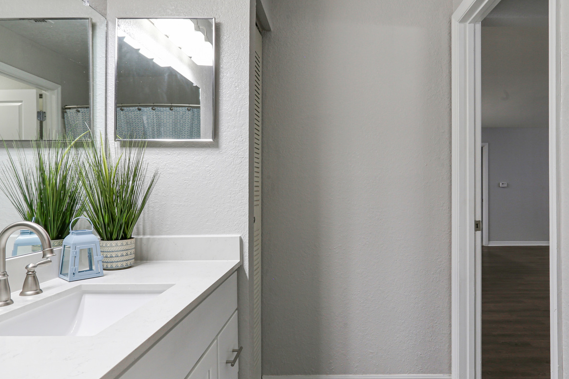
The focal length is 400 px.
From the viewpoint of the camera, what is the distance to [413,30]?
215 cm

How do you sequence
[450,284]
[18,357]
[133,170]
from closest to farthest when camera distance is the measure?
[18,357]
[133,170]
[450,284]

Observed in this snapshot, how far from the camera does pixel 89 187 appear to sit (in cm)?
157

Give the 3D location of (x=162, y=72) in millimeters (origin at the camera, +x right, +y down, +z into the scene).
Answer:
(-493, -481, 1697)

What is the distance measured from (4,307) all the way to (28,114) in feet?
1.98

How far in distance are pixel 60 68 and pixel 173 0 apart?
527 mm

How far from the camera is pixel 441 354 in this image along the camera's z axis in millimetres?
2116

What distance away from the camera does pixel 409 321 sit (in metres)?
2.13

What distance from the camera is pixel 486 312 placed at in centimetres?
343

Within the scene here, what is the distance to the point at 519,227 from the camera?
7.88 meters

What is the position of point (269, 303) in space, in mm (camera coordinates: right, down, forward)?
(-78, 636, 2215)

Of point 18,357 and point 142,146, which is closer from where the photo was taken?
point 18,357

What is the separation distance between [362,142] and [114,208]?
1.28 meters

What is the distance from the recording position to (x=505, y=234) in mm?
7913

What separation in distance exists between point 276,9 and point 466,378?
2.27 meters

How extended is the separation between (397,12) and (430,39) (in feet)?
0.77

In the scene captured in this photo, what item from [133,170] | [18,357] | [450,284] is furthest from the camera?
[450,284]

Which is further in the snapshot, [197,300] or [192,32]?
[192,32]

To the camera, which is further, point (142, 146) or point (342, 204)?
point (342, 204)

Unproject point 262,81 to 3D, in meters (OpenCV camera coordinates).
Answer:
(-0.11, -0.59, 2.20)

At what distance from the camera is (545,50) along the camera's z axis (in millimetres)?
3608

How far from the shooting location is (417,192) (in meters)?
2.14

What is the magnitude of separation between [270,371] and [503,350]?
1639mm
